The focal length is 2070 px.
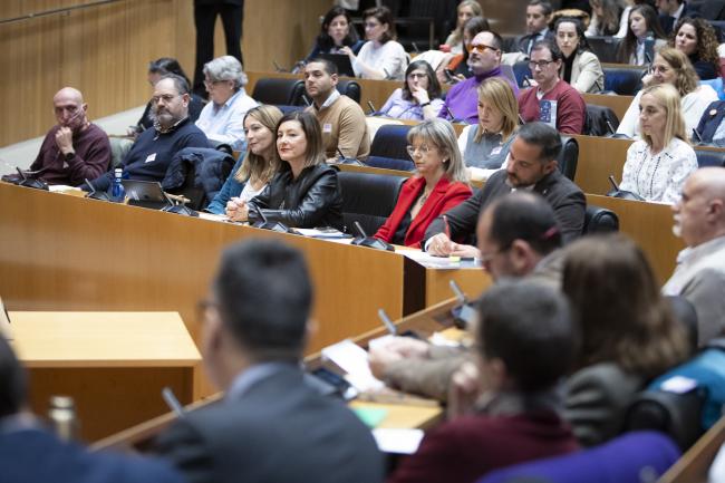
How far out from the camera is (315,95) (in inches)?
493

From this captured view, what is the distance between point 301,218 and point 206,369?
5.86 m

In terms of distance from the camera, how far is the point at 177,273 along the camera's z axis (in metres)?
8.89

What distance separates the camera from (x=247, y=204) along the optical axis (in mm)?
9022

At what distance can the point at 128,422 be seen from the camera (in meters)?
7.06

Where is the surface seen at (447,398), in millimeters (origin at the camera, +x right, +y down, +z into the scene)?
(185, 340, 4477)

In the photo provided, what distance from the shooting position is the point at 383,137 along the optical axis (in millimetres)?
11584

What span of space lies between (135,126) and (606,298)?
37.3 feet

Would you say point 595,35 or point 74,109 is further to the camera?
point 595,35

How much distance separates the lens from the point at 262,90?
602 inches

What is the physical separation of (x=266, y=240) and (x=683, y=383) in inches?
47.2

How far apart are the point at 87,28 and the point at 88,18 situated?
8cm

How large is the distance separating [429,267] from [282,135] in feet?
7.79

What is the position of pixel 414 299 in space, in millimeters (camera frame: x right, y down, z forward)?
(181, 203, 7226)

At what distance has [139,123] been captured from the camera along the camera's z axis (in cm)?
1408

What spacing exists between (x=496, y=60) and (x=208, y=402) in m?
8.75

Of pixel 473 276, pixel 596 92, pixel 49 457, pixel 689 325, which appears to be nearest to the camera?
pixel 49 457

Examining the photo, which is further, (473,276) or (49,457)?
(473,276)

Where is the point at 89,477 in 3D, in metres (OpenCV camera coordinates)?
(-0.35, 0.31, 2.69)

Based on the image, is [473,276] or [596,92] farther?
[596,92]

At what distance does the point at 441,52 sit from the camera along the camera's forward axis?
16.1 meters

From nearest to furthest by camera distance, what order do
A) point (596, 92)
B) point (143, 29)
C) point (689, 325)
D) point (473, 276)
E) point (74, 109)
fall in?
point (689, 325) < point (473, 276) < point (74, 109) < point (596, 92) < point (143, 29)

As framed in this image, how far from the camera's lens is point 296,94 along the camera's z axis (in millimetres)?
14712
